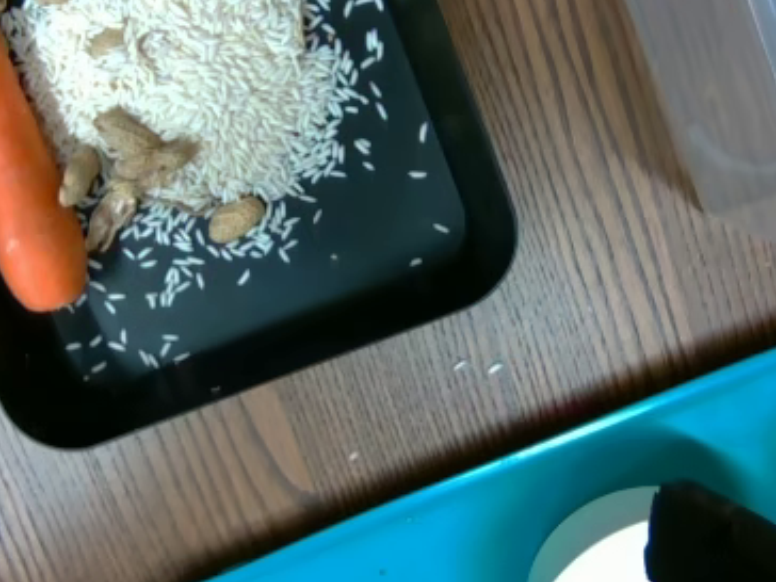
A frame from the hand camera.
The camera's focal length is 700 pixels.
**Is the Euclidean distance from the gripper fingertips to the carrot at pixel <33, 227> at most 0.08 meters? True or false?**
false

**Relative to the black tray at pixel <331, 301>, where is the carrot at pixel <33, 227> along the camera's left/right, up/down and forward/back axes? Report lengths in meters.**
0.104 meters left, 0.027 meters up, 0.029 meters back

